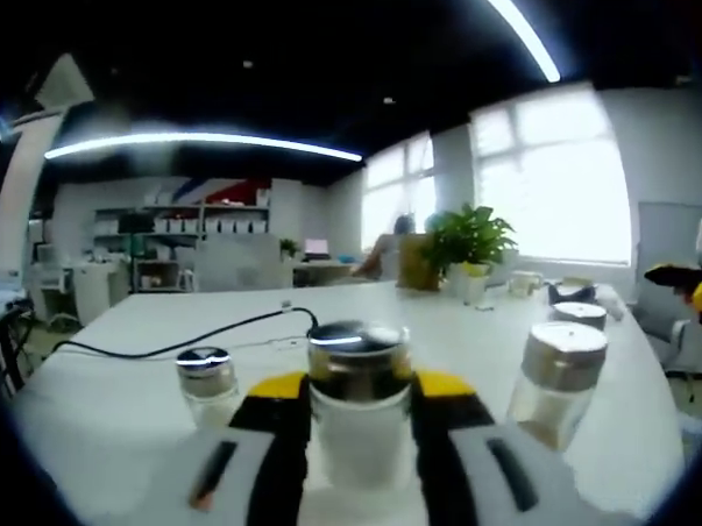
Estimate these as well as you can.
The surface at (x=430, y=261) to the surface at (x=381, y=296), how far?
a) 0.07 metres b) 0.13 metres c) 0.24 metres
c) 0.24 metres
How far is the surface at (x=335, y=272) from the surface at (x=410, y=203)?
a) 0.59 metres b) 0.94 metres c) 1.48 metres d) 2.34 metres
c) 1.48 metres
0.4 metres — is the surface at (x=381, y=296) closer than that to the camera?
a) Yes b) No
b) No
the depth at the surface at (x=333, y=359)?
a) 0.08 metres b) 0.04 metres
a) 0.08 metres
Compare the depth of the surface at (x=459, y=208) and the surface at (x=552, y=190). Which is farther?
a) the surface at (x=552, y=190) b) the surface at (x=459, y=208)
b) the surface at (x=459, y=208)
